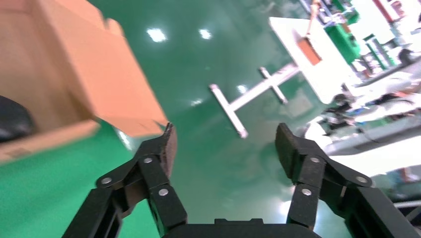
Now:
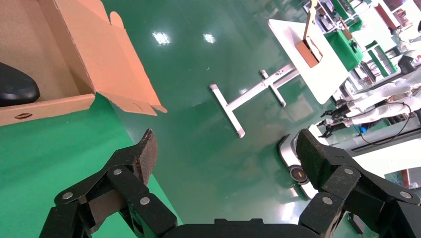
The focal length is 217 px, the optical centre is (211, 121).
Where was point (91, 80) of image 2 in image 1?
[92, 105]
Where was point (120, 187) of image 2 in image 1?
on the gripper
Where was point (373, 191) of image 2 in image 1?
on the gripper
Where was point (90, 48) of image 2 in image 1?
[88, 66]
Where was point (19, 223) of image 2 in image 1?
out of view
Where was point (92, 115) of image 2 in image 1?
[93, 142]
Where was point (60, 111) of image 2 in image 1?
[59, 142]
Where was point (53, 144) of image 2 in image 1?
[54, 180]
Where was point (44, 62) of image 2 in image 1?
[37, 84]
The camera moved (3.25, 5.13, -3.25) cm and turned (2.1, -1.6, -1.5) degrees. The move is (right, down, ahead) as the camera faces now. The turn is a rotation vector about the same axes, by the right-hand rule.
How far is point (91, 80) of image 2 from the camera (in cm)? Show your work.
Match in image 1: (92, 105)
Lens distortion: small
Without the rotation = (92, 105) rotated by (-2.1, 1.6, 1.5) degrees = (100, 110)
Shift in y = 110 − 80 = 30 px
Pixels from centre = 110 − 121 = -11 px
Depth = (focal length × move down − pixels from centre × move ahead) ÷ shift = (217 × 5.13 − (-11) × (-3.25)) ÷ 30 = (1113.21 − 35.75) ÷ 30 = 1077.46 ÷ 30 = 35.9 cm
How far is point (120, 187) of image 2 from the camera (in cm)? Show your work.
Match in image 1: it moves with the camera, so can't triangulate
Depth by eye ≈ 8.9 cm
